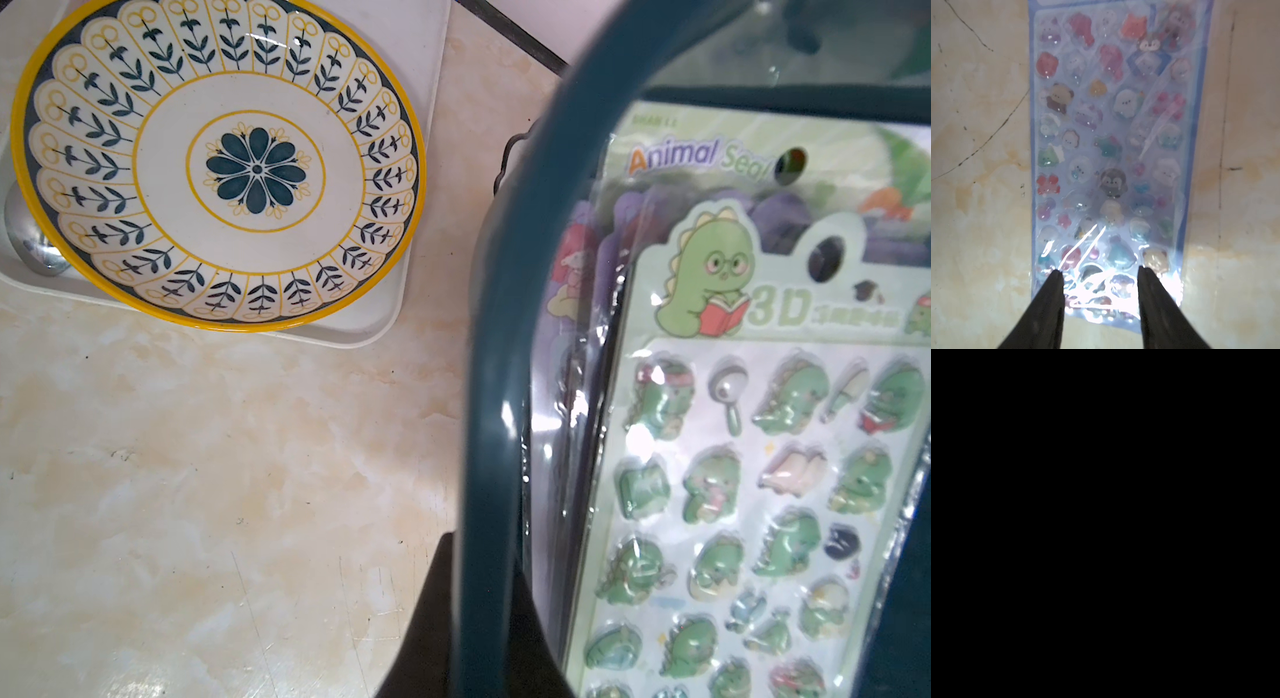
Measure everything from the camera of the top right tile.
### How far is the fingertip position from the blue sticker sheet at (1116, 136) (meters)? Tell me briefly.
Around 0.071 meters to the blue sticker sheet at (1116, 136).

